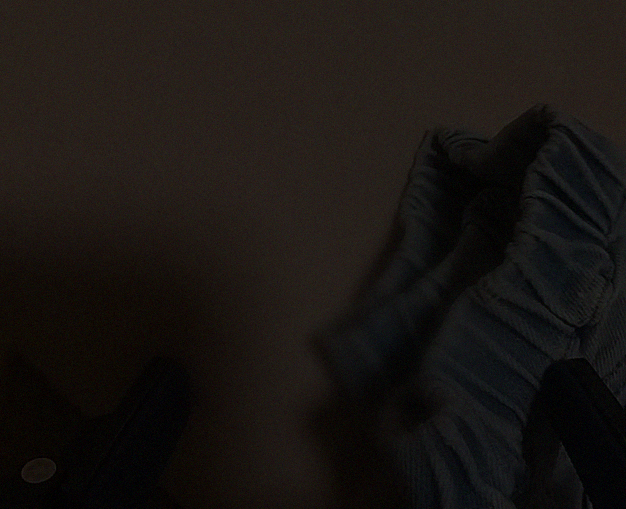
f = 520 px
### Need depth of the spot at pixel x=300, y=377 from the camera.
12.3 centimeters

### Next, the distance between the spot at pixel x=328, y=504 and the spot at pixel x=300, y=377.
3.3 centimeters

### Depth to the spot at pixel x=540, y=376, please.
10.3 centimeters

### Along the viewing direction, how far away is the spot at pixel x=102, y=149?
11.8 centimeters

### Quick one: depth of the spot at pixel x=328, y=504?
11.7 centimeters

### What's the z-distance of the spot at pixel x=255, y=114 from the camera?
13.5 centimeters

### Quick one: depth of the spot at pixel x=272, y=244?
12.8 centimeters

